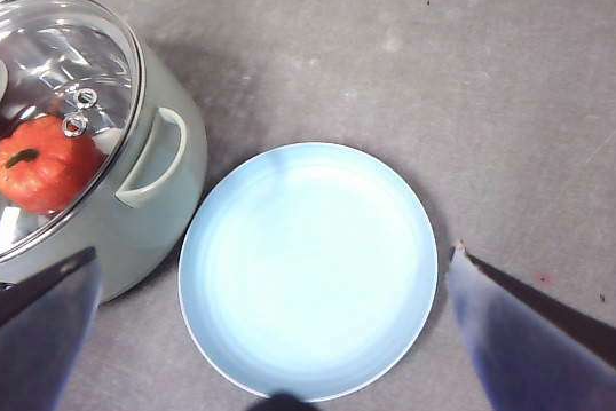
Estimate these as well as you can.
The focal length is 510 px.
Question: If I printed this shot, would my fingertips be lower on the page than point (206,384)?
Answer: No.

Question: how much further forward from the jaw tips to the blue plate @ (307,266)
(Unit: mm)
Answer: Around 236 millimeters forward.

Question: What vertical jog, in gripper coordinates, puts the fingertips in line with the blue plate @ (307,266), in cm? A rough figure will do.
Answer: It's 15 centimeters down in the gripper's frame.

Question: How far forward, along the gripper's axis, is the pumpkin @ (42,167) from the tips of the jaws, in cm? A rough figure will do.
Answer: About 25 centimeters, forward only.

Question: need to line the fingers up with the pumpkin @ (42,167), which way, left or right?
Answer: The pumpkin @ (42,167)? left.

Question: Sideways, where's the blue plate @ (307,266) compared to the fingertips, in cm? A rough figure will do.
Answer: Probably 3 centimeters to the right.

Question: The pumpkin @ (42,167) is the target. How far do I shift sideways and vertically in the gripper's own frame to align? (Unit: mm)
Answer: Go 177 millimeters to the left and 76 millimeters down.

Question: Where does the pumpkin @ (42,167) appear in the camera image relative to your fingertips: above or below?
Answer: The pumpkin @ (42,167) appears above the fingertips in the camera image.

